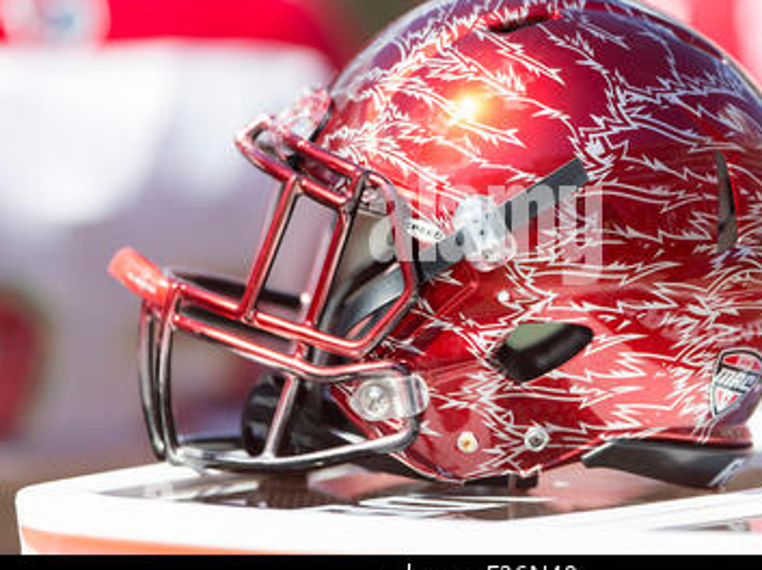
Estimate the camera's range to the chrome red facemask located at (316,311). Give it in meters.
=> It's roughly 1.059 m from the lens.
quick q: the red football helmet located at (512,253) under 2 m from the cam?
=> Yep.
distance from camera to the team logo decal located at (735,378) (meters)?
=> Estimated at 1.085 m.
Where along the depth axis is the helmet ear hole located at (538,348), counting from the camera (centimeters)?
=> I'd say 106.3 cm.
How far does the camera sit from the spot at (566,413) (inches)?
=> 41.6 in from the camera.
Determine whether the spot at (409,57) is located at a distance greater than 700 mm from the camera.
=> Yep.
